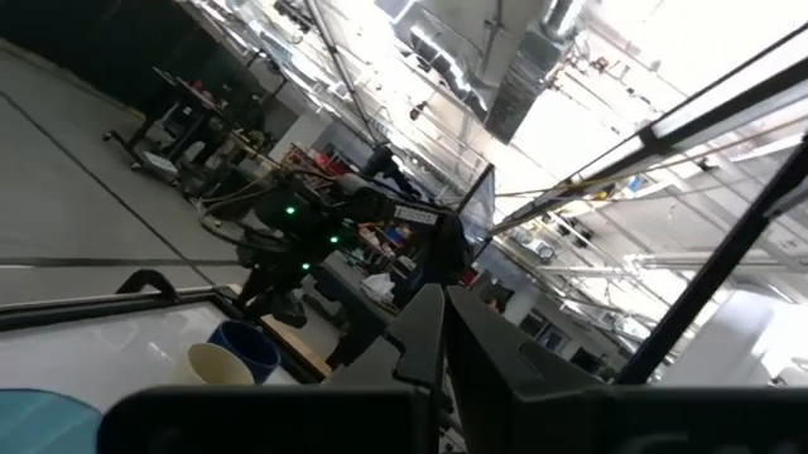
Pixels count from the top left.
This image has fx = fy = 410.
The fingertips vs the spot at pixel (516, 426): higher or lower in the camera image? Higher.
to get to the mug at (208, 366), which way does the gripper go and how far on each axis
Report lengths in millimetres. 220 mm left, 224 mm down and 256 mm forward.
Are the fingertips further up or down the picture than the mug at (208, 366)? Up.
